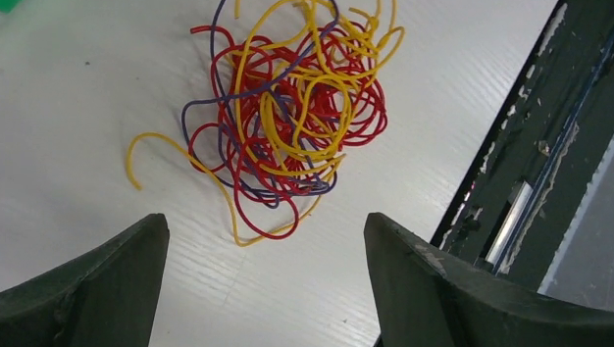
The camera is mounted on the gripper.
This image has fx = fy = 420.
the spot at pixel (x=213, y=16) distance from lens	22.6 centimetres
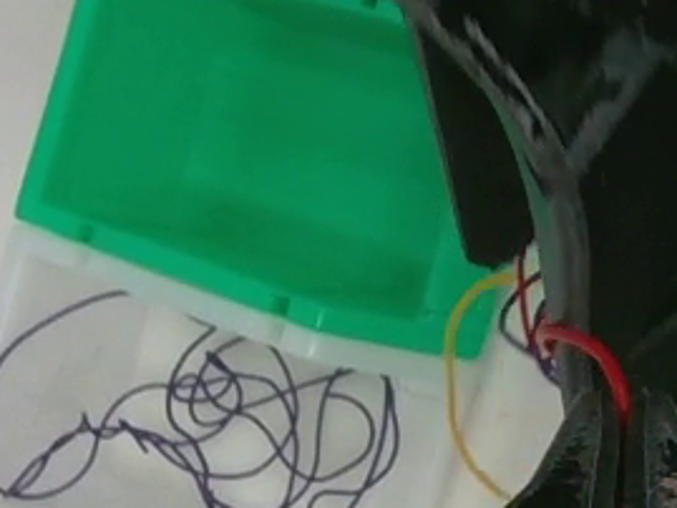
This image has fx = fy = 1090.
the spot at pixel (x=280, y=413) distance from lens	48.8 centimetres
